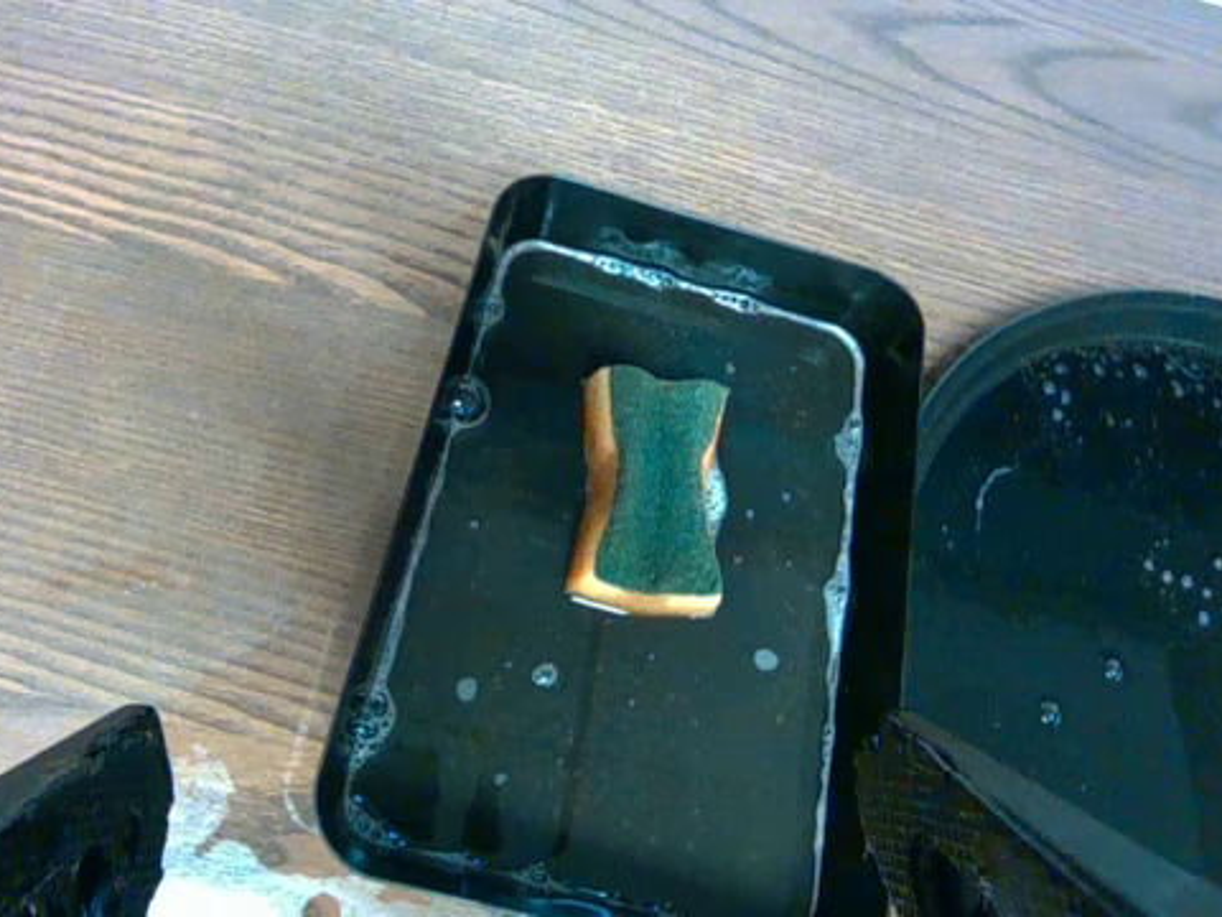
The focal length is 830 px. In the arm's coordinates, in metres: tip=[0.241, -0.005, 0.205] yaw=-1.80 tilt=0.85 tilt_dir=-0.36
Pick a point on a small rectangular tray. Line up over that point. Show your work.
Small rectangular tray: at (589, 760)
Going straight down, the gripper lands at: (420, 777)
Gap right in the picture ~ 0.060 m
Gap up in the picture ~ 0.007 m
Picture right, in the arm's axes = (cos(yaw), sin(yaw)) = (cos(-1.80), sin(-1.80)) = (-0.227, -0.974)
Picture up, in the arm's axes = (-sin(yaw), cos(yaw)) = (0.974, -0.227)
Move = gap right * picture right + gap up * picture up = 0.060 * (-0.227, -0.974) + 0.007 * (0.974, -0.227) = (-0.007, -0.060) m
Goal = tip + move = (0.241, -0.005) + (-0.007, -0.060) = (0.234, -0.065) m
Distance to move = sqrt((-0.007)**2 + (-0.060)**2) = 0.060 m
Lined up before moving (within 0.02 m)? 0.060 >= 0.02, so no
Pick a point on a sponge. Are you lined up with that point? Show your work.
Sponge: at (645, 571)
Going straight down, the gripper lands at: (420, 777)
Gap right in the picture ~ 0.075 m
Gap up in the picture ~ 0.070 m
Picture right, in the arm's axes = (cos(yaw), sin(yaw)) = (cos(-1.80), sin(-1.80)) = (-0.227, -0.974)
Picture up, in the arm's axes = (-sin(yaw), cos(yaw)) = (0.974, -0.227)
Move = gap right * picture right + gap up * picture up = 0.075 * (-0.227, -0.974) + 0.070 * (0.974, -0.227) = (0.051, -0.089) m
Goal = tip + move = (0.241, -0.005) + (0.051, -0.089) = (0.292, -0.094) m
Distance to move = sqrt(0.051**2 + (-0.089)**2) = 0.103 m
Lined up (within 0.02 m)? 0.103 >= 0.02, so no
